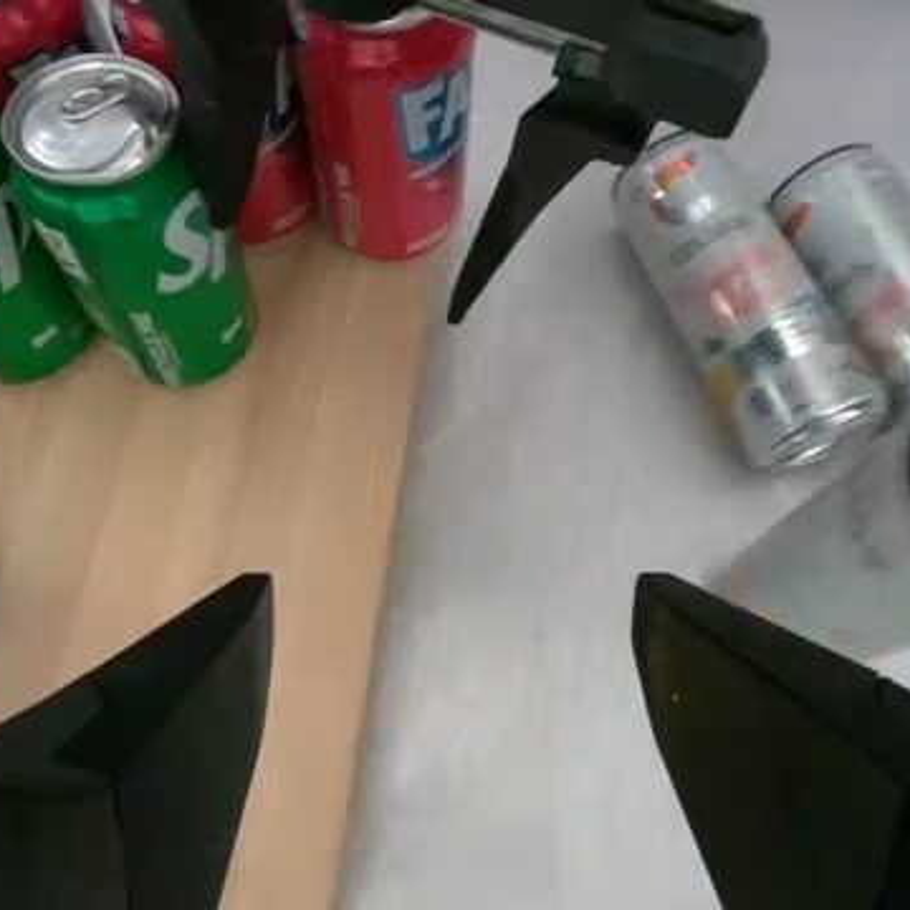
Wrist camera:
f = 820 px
the green can at (117, 211) len (centimeters) ... 12.3
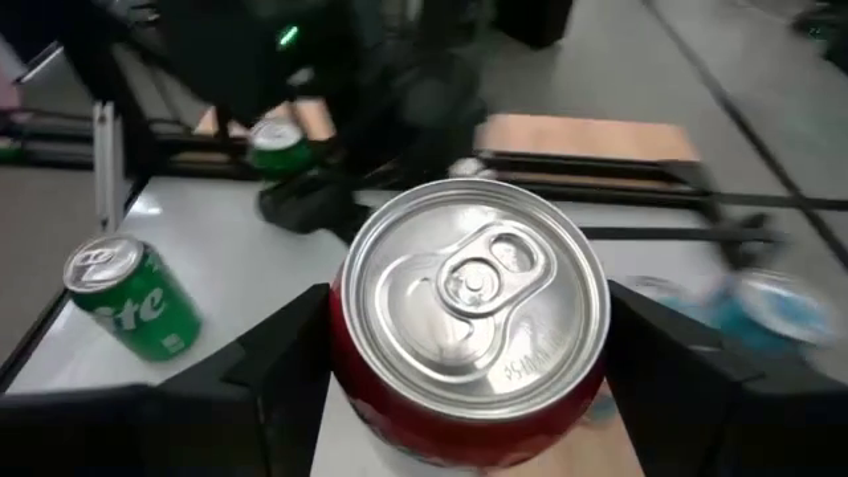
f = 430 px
the green soda can at (125, 289) len (centimeters) ... 12.6
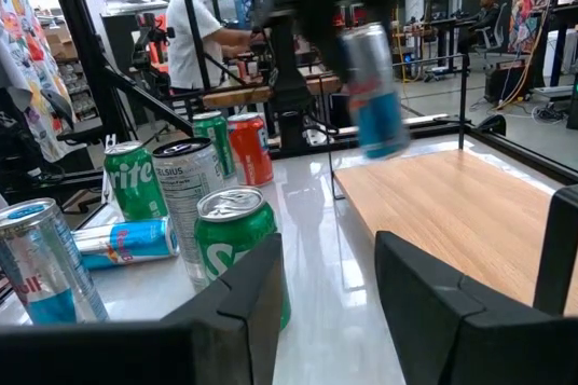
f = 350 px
the blue-and-silver can at (375, 102) len (centimeters) ... 13.6
